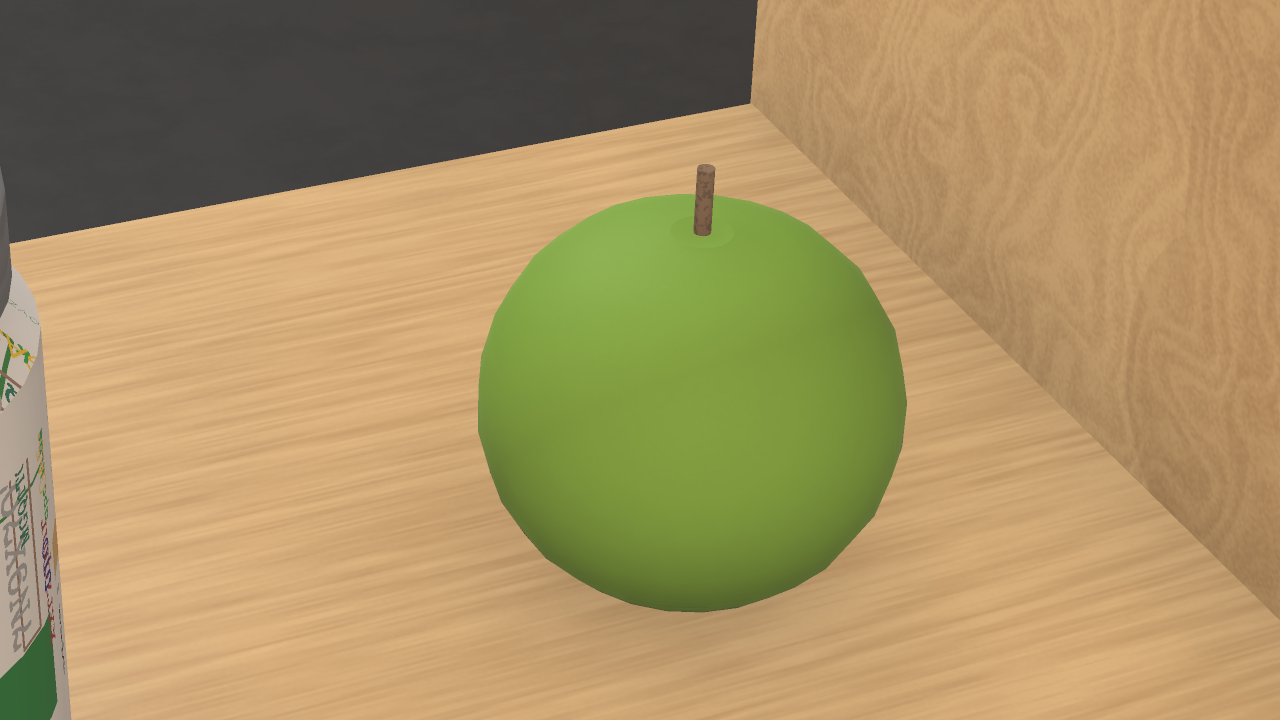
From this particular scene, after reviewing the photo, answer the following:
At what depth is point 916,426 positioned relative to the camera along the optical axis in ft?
1.583

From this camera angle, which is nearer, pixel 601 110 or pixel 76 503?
pixel 76 503

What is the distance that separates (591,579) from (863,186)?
0.137 meters

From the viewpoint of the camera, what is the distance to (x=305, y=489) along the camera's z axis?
46.1 centimetres

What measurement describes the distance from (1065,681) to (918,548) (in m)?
0.036

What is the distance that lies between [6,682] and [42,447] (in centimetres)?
2.7

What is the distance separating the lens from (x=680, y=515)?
40.8cm

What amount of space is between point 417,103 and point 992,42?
0.695 meters

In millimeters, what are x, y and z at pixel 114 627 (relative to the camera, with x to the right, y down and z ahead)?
(-75, 38, 431)

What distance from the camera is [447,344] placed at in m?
0.497

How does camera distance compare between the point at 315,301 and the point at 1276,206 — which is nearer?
the point at 1276,206

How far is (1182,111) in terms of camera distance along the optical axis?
1.444 feet

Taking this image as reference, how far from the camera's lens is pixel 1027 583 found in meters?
0.449

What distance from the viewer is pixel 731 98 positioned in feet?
3.866

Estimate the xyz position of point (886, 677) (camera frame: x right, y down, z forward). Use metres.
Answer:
(0.035, 0.045, 0.429)

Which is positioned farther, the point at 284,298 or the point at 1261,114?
the point at 284,298

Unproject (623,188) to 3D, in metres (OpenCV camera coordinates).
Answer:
(-0.003, -0.031, 0.543)

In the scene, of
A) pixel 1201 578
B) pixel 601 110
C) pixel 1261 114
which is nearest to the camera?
pixel 1261 114

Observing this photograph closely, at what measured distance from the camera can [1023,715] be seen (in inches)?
16.65

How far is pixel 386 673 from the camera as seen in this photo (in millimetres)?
425

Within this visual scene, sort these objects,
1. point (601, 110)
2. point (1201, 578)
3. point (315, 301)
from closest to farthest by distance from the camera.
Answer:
1. point (1201, 578)
2. point (315, 301)
3. point (601, 110)

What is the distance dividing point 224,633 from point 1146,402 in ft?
0.479

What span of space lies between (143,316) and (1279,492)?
18.9 centimetres
